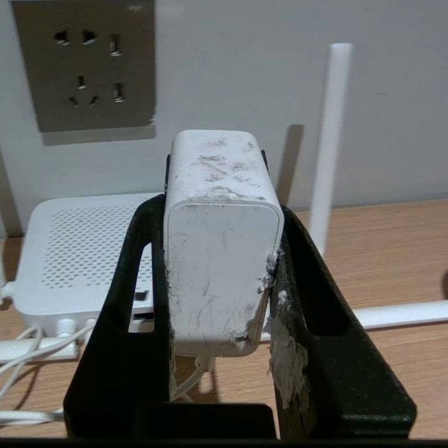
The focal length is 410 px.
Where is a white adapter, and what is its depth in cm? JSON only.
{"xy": [219, 237], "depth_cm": 10.1}
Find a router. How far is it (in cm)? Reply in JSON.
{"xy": [79, 262], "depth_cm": 28.5}
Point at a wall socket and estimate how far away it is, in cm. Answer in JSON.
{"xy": [85, 61], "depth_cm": 25.8}
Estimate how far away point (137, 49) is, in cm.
25.9
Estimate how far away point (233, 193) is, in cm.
9.9
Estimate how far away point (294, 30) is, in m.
0.275
